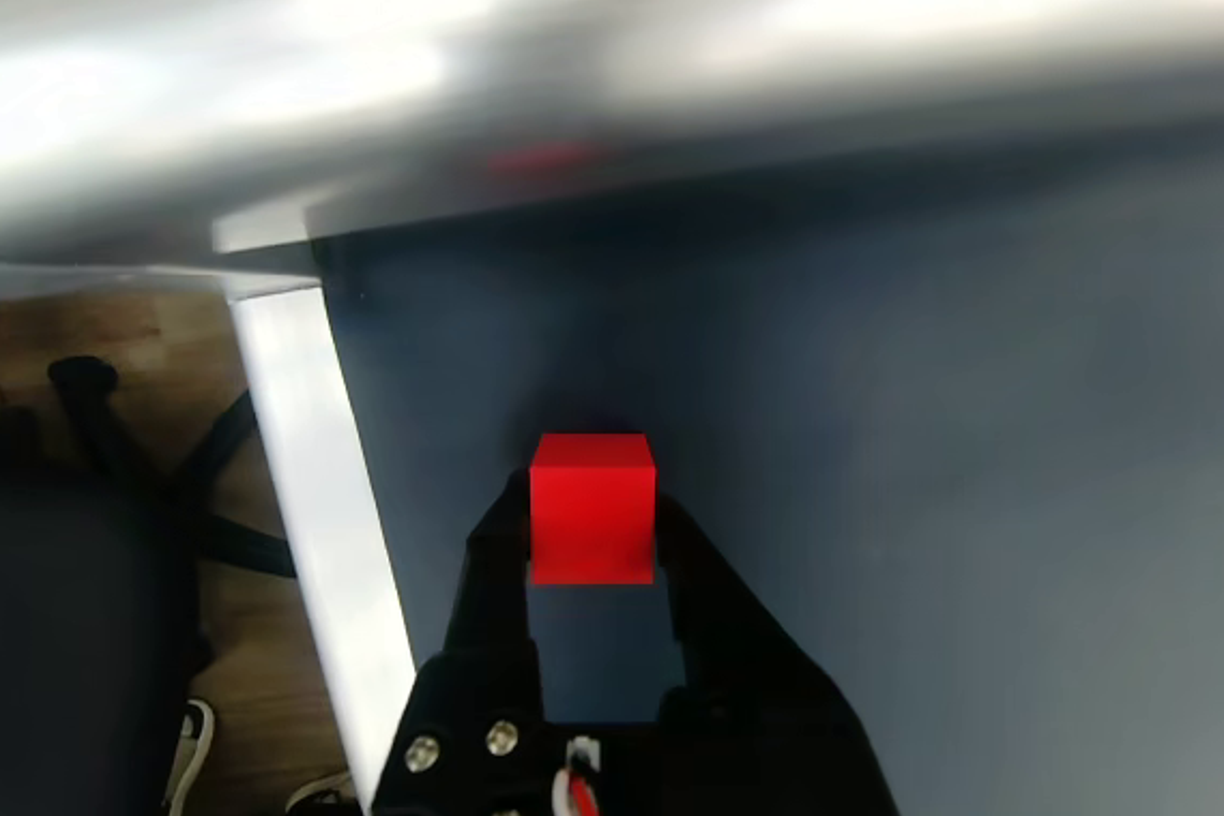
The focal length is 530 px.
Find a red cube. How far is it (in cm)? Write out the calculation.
Location: (593, 505)
Opposite edges: (531, 510), (653, 510)
Size in pixels = 653 - 531 = 122 px
Real size ~ 3.1 cm
Depth = focal length * real size / size in pixels = 530 * 3.1 / 122 = 13.5 cm
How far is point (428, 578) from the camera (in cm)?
16.7
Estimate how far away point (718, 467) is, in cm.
16.9
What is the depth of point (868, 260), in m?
0.170
